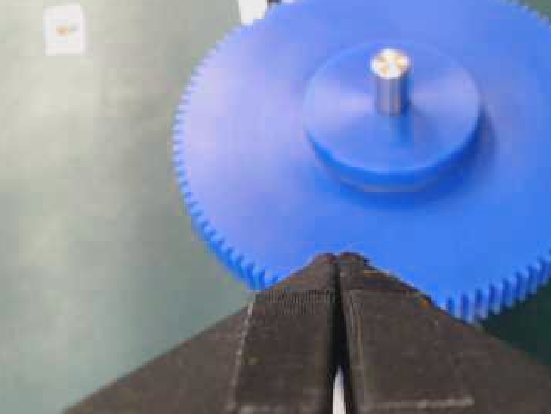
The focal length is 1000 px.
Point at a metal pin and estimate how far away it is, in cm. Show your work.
Pixel: (389, 81)
Opposite edges: (391, 50), (391, 116)
Apparent size = 116 - 50 = 66 px
Actual size ~ 2.0 cm
Distance = focal length * actual size / apparent size = 1000 * 2.0 / 66 = 30.3 cm
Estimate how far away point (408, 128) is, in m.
0.311
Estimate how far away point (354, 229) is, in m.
0.305
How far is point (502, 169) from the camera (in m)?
0.313
